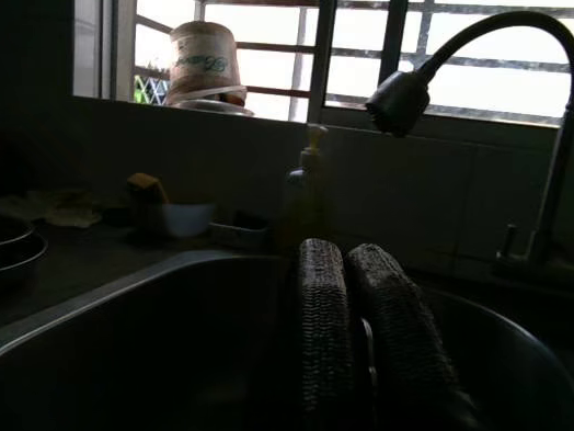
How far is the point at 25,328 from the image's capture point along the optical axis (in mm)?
368

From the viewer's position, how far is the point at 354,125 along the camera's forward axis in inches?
28.10

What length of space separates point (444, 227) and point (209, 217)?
0.34 metres

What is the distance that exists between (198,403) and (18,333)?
0.28m

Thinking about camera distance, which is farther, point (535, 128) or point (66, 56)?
point (66, 56)

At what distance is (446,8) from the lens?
2.156 ft

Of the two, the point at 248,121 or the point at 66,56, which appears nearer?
the point at 248,121

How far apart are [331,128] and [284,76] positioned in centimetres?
32.4

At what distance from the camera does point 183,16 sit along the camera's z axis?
1.01 metres

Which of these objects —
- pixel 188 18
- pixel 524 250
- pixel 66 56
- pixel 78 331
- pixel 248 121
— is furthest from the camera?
pixel 188 18

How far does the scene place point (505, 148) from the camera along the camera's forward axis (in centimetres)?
58.8

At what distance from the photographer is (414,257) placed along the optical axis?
0.64 metres

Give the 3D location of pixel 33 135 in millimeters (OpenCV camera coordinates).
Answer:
(-484, -152, 867)

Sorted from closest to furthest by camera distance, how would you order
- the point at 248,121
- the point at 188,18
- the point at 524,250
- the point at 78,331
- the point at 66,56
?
the point at 78,331
the point at 524,250
the point at 248,121
the point at 66,56
the point at 188,18

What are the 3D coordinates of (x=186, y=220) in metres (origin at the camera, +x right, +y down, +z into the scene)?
(-0.146, 0.008, 0.653)

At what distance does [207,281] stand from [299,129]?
0.865ft

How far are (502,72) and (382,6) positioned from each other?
0.21m

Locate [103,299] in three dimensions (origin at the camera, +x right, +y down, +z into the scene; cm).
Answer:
(-17.8, 8.2, 43.7)

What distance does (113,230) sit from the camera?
0.69 metres

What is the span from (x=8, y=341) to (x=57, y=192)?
54.1 centimetres

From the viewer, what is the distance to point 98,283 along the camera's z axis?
476 millimetres

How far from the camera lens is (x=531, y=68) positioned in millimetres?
638

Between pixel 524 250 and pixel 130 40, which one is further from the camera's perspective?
pixel 130 40
